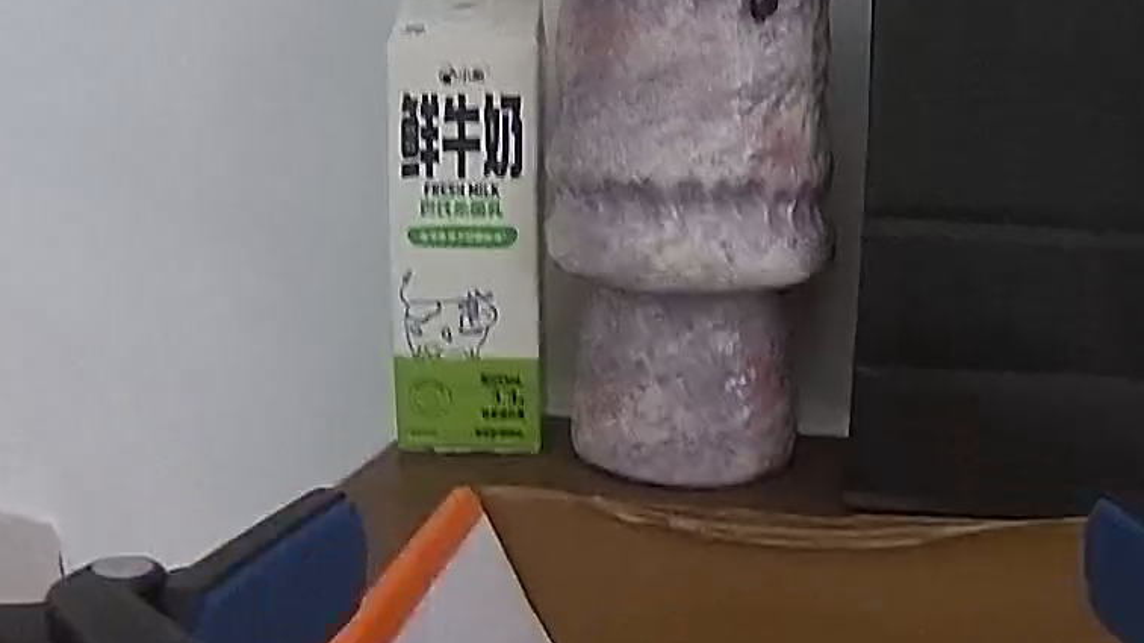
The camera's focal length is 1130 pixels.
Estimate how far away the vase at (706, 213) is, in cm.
49.9
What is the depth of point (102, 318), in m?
0.678
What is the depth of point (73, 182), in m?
0.669
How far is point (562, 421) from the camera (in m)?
0.574
